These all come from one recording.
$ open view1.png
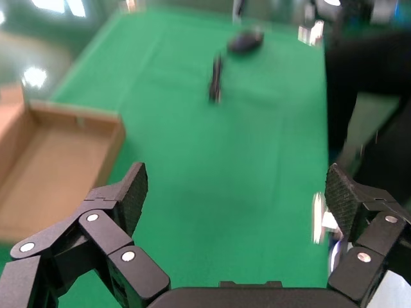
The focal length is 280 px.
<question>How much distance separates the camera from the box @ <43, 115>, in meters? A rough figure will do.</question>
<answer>0.54 m.</answer>
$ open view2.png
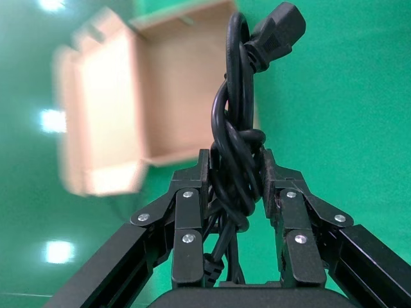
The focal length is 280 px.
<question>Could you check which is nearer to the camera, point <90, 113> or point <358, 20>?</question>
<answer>Point <358, 20>.</answer>
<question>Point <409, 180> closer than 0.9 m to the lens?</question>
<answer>Yep.</answer>
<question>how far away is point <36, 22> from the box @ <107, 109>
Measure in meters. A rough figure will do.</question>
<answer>0.41 m.</answer>
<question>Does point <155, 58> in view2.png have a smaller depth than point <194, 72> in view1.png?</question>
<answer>Yep.</answer>
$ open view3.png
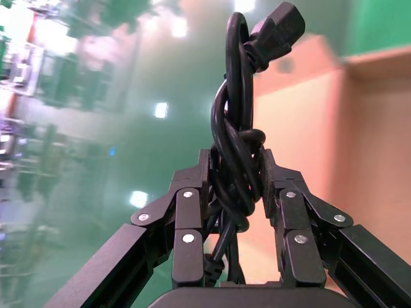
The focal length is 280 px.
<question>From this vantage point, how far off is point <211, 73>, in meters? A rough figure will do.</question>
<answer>0.52 m.</answer>
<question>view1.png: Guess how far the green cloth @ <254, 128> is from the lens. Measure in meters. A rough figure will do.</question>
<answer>0.57 m.</answer>
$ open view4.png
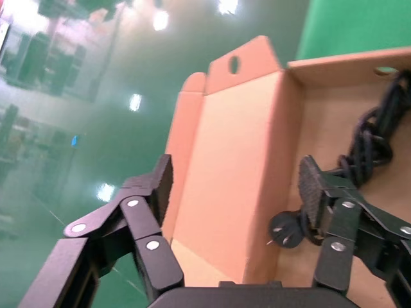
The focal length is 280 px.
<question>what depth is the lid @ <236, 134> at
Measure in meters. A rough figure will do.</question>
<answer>0.35 m.</answer>
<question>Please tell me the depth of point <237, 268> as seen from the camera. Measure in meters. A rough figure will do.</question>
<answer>0.30 m.</answer>
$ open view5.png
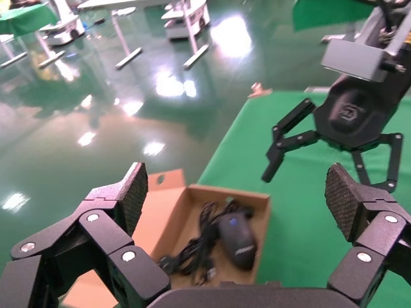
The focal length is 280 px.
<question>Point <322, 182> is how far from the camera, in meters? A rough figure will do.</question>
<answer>0.59 m.</answer>
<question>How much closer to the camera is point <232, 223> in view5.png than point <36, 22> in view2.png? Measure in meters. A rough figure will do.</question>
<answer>0.21 m.</answer>
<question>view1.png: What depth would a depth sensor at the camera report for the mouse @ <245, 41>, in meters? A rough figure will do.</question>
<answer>0.69 m.</answer>
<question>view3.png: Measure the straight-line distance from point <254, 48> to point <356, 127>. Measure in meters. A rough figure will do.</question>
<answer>0.22 m.</answer>
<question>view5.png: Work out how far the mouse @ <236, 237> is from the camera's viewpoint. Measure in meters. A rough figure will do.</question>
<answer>0.49 m.</answer>
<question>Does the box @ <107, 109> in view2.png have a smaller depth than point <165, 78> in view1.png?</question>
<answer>Yep.</answer>
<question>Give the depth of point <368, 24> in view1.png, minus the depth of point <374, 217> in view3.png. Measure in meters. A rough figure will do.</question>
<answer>1.77 m.</answer>
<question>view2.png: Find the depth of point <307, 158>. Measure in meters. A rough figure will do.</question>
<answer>0.42 m.</answer>
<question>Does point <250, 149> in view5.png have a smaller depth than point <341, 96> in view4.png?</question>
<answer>Nope.</answer>
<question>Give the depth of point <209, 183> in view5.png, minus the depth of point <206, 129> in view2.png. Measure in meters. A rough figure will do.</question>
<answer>0.20 m.</answer>
